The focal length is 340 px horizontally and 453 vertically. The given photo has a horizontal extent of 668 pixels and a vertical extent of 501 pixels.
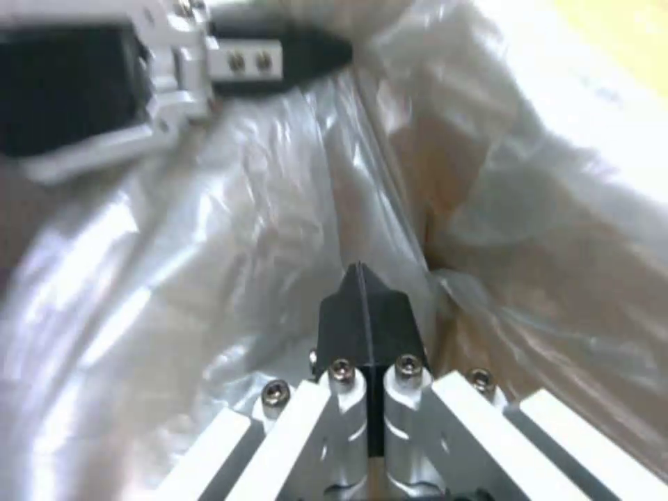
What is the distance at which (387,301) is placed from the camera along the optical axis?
0.389ft
